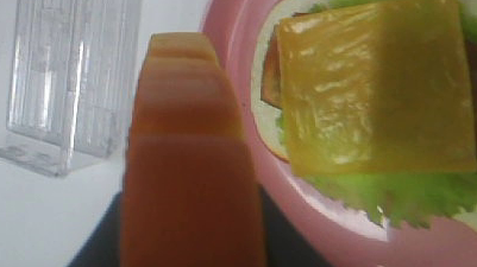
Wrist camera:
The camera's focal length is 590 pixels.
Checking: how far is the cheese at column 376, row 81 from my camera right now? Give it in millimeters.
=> about 274 millimeters
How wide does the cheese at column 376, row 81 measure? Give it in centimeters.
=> about 8.6 centimeters
